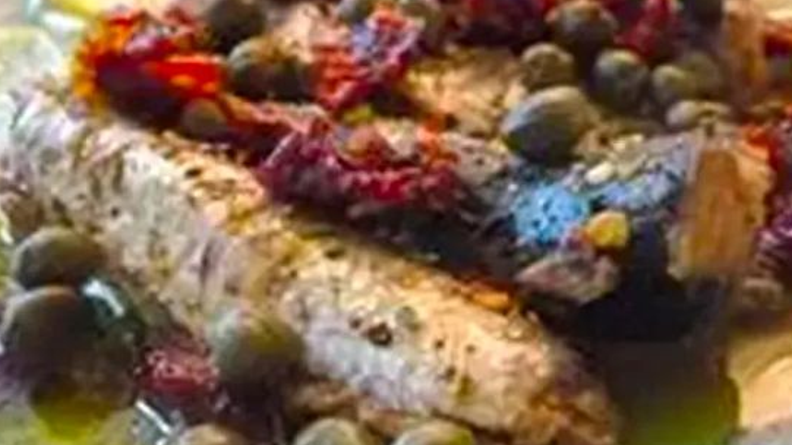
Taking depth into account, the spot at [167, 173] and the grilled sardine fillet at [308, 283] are 2.6 cm apart.
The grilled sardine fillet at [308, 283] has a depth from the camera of 40.2 cm.
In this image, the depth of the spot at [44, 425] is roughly 40.8 cm.
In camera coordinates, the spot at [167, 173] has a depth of 42.1 cm.
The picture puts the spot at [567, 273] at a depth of 39.3 cm.
